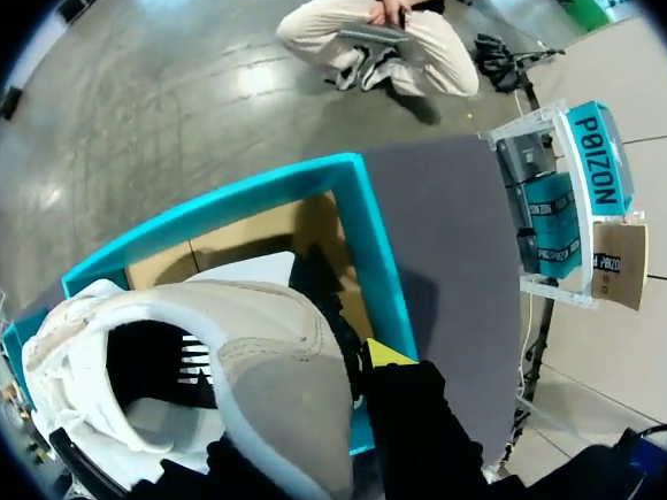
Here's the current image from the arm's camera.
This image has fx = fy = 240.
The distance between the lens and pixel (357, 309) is 0.333 m.
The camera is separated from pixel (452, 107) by 1.162 m.
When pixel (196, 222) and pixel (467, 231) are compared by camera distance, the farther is pixel (467, 231).
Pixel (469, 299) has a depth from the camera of 0.367 m.
